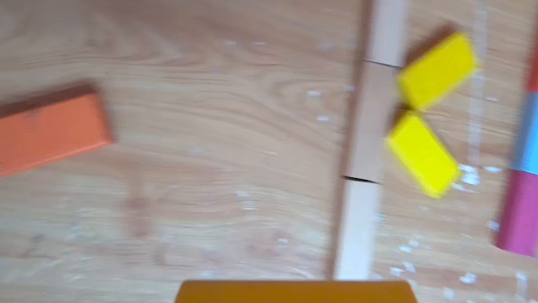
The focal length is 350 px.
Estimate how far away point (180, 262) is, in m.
0.227
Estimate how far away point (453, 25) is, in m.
0.268
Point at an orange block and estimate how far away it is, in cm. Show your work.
Pixel: (45, 132)
Opposite edges: (37, 108), (53, 161)
Size in pixels = √((53 - 37)² + (161 - 108)²) = 55 px
Real size ≈ 2.9 cm
Distance = focal length × real size / size in pixels = 350 × 2.9 / 55 = 18.5 cm
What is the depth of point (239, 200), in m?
0.235
